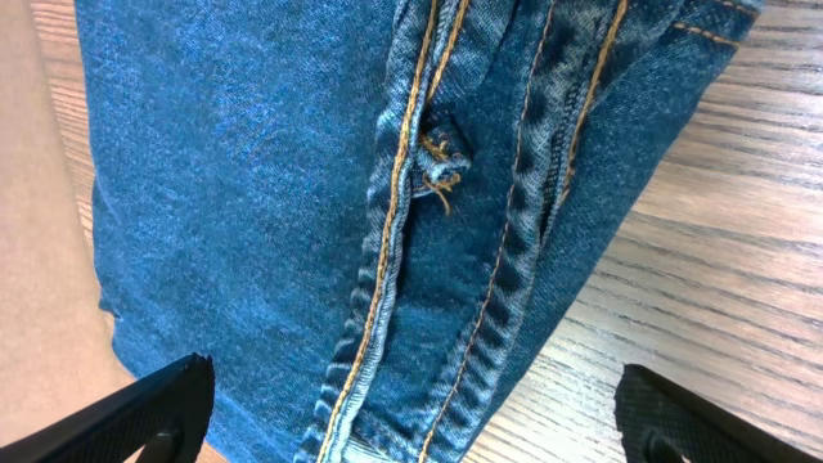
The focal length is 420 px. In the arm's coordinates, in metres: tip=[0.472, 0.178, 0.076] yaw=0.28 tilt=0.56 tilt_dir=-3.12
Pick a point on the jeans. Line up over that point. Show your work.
Jeans: pixel (341, 108)
Going straight down, the gripper lands at: (479, 307)
Gap right in the image ≈ -0.054 m
Gap up in the image ≈ 0.057 m
Image right, in the arm's axes = (cos(yaw), sin(yaw)) = (cos(0.28), sin(0.28)) = (0.961, 0.276)
Image up, in the arm's axes = (-sin(yaw), cos(yaw)) = (-0.276, 0.961)
Move = gap right × image right + gap up × image up = -0.054 × (0.961, 0.276) + 0.057 × (-0.276, 0.961) = (-0.068, 0.040) m
Target = tip + move = (0.472, 0.178) + (-0.068, 0.040) = (0.404, 0.218) m
Distance to move = √((-0.068)² + 0.040²) = 0.079 m
Lined up before moving (within 0.02 m)? 0.079 ≥ 0.02, so no
